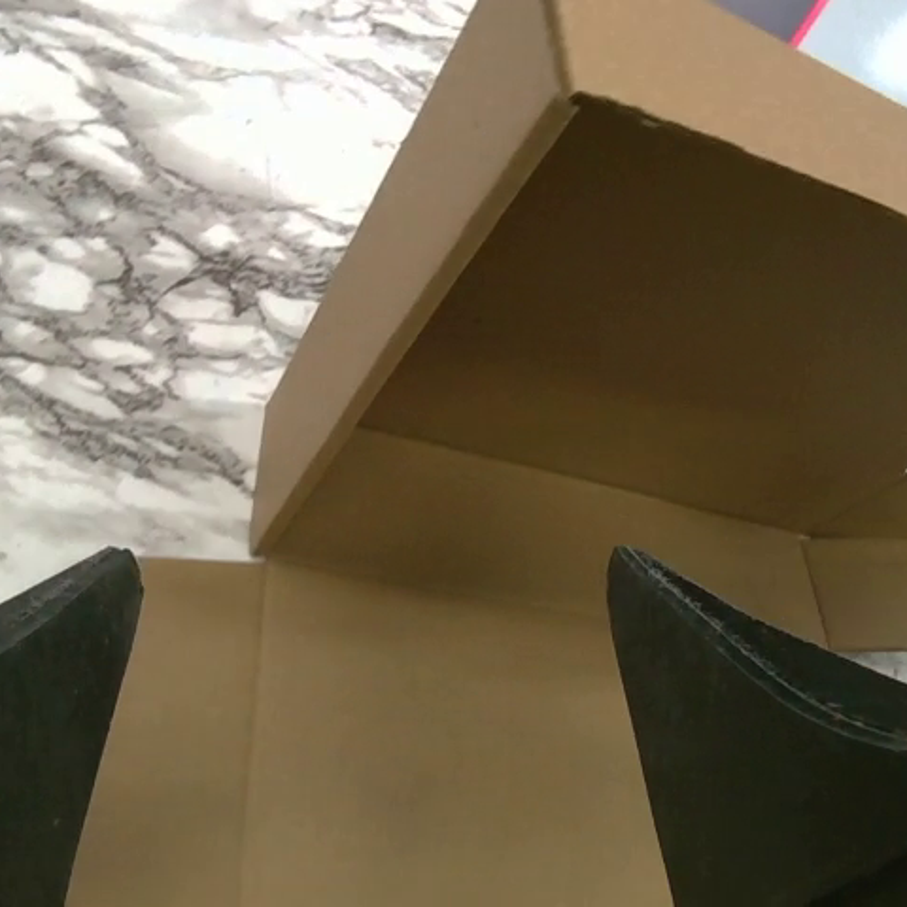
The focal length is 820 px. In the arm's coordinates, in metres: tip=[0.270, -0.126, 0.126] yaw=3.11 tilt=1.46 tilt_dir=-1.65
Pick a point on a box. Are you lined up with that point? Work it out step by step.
Box: at (688, 320)
Spot straight below the gripper: (220, 724)
Gap right in the image ~ 0.108 m
Gap up in the image ~ 0.108 m
Image right, in the arm's axes = (cos(yaw), sin(yaw)) = (cos(3.11), sin(3.11)) = (-1.000, 0.032)
Image up, in the arm's axes = (-sin(yaw), cos(yaw)) = (-0.032, -1.000)
Move = gap right * image right + gap up * image up = 0.108 * (-1.000, 0.032) + 0.108 * (-0.032, -1.000) = (-0.111, -0.105) m
New position = tip + move = (0.270, -0.126) + (-0.111, -0.105) = (0.159, -0.231) m
Length of the move = sqrt((-0.111)**2 + (-0.105)**2) = 0.153 m
Lined up (within 0.02 m)? 0.153 >= 0.02, so no
